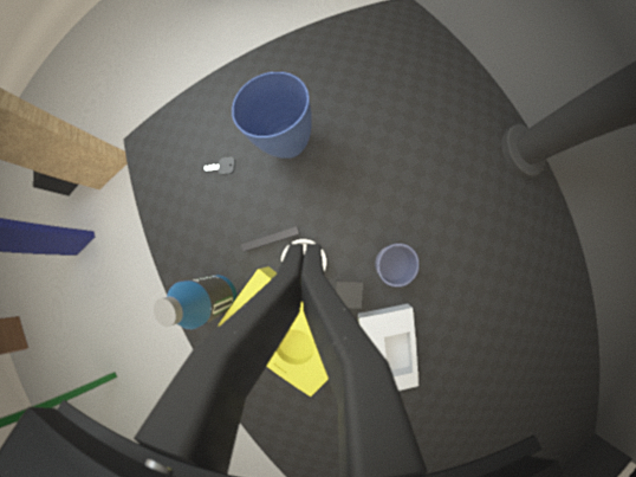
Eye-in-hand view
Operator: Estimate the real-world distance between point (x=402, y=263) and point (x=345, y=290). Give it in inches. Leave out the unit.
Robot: 3.4
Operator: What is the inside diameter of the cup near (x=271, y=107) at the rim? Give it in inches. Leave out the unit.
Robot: 3.3
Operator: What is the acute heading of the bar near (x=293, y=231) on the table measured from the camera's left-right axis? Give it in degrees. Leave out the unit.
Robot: 18
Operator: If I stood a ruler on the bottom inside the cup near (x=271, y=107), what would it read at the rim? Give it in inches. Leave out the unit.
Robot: 4.1
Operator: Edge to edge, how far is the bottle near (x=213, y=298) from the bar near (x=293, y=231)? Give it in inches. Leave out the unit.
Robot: 1.9
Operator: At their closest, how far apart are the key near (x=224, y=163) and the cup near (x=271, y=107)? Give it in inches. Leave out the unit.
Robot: 2.2
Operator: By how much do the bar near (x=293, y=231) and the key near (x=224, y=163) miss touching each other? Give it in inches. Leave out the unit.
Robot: 4.2
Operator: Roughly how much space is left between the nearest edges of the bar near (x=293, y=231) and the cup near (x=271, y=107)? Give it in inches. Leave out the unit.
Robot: 3.6
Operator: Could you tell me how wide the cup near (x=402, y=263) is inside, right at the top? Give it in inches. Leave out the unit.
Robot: 1.9
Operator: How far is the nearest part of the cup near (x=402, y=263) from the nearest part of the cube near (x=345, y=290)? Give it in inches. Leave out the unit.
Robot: 0.8
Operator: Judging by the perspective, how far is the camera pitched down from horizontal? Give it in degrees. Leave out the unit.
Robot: 84
